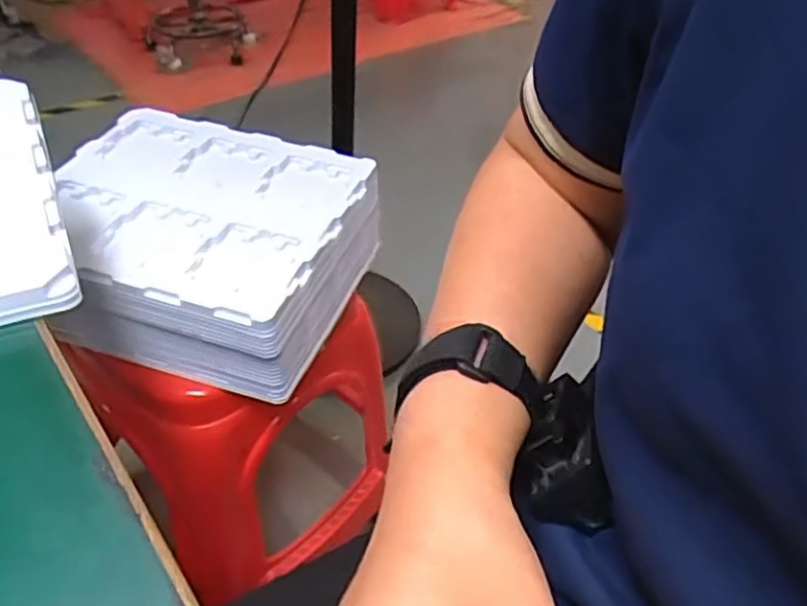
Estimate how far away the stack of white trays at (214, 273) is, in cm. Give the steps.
Opposite edges: (55, 171), (377, 252)
Real size ≈ 36.7 cm
Size in pixels = √((377 − 55)² + (252 − 171)²) = 332 px
Focal length ≈ 670 px
Distance from the camera = focal length × real size / size in pixels = 670 × 36.7 / 332 = 74.1 cm
